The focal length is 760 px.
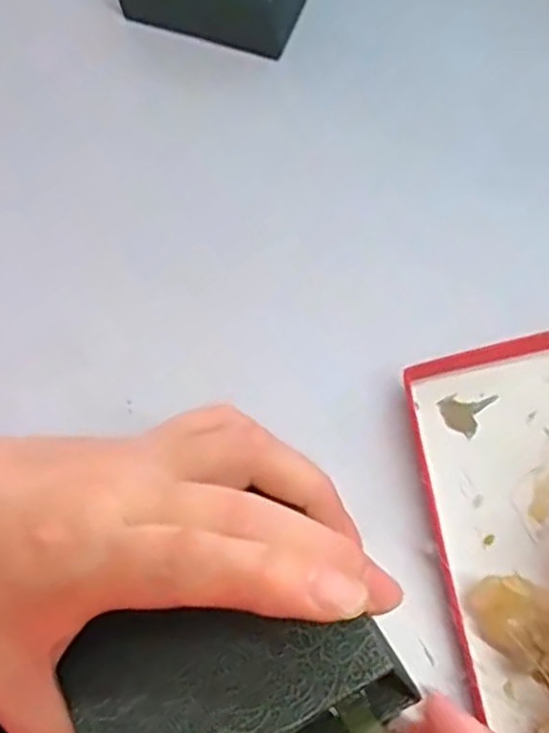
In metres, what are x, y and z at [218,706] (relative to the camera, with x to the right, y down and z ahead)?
(-0.016, 0.097, 0.203)

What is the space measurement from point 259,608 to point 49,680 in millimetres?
81

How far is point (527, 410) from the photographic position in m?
0.34

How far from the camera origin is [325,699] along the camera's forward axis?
194mm

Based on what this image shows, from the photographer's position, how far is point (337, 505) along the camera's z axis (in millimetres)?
237

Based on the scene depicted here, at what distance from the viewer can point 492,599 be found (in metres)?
0.29

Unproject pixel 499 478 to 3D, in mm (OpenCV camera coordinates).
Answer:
(101, 51, 327)

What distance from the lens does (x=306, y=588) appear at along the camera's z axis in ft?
0.57

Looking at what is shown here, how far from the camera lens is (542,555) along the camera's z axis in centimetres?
31.1

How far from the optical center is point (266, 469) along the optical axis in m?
0.23

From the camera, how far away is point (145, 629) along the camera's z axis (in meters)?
0.23

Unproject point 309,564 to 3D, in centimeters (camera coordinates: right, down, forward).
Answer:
(0.9, 5.0, 18.1)

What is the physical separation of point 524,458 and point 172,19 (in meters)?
0.30

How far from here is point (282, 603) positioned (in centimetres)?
17.5

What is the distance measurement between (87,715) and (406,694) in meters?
0.10
